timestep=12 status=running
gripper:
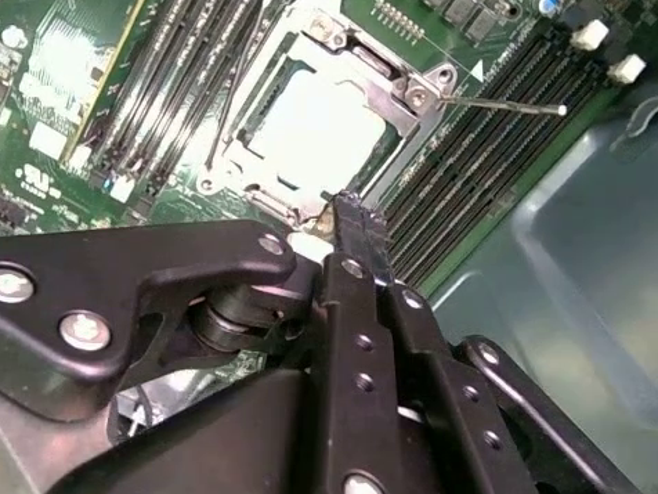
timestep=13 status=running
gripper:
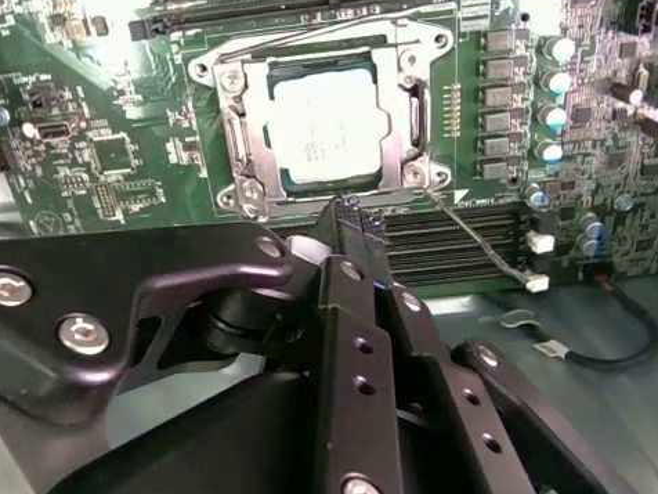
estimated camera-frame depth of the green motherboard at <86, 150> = 23.2cm
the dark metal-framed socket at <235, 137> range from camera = 22.5cm
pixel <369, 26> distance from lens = 21.2cm
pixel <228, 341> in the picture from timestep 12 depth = 10.6cm
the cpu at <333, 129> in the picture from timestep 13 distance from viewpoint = 22.3cm
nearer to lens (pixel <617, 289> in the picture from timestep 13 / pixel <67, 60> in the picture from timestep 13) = pixel <67, 60> in the picture from timestep 13
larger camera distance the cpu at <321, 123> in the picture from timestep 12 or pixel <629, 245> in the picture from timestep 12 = the cpu at <321, 123> in the picture from timestep 12
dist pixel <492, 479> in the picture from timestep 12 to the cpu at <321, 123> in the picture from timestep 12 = 17.0cm
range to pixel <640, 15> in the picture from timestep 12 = 21.4cm
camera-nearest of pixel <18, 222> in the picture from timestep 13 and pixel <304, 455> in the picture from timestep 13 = pixel <304, 455> in the picture from timestep 13
